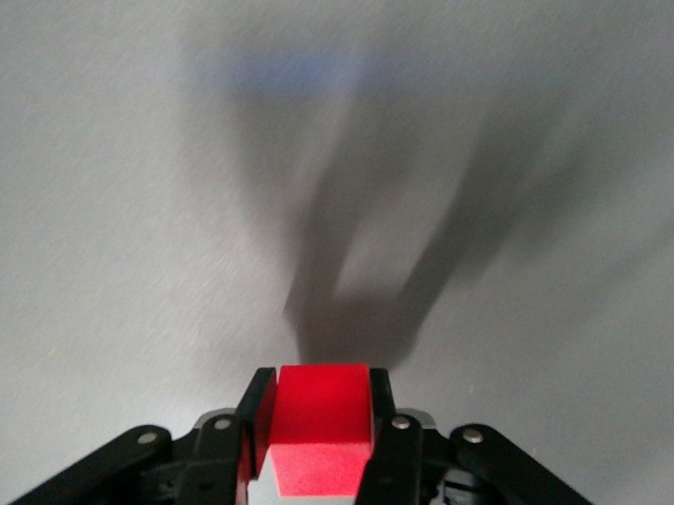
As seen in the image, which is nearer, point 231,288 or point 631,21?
point 631,21

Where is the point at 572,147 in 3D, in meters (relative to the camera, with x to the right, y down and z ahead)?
(0.072, -0.033, 0.125)

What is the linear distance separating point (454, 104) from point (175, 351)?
0.476ft

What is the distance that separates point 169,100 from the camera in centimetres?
11.8

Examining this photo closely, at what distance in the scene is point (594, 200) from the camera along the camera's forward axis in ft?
0.440

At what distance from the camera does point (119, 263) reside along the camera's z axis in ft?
0.489

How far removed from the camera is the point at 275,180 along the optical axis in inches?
5.17

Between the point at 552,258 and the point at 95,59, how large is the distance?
0.522ft

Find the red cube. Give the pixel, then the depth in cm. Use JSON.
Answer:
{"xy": [321, 426], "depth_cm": 13.6}

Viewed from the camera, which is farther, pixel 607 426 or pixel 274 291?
pixel 607 426

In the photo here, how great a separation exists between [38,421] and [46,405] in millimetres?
15

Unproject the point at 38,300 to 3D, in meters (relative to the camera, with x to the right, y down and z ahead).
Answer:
(-0.119, 0.018, 0.159)

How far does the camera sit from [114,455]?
0.104 metres

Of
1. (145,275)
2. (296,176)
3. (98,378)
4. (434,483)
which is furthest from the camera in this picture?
(98,378)

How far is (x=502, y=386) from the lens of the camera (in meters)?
0.184

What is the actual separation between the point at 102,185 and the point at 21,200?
0.030m

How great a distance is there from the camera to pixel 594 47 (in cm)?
11.0

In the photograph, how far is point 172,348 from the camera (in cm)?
17.2
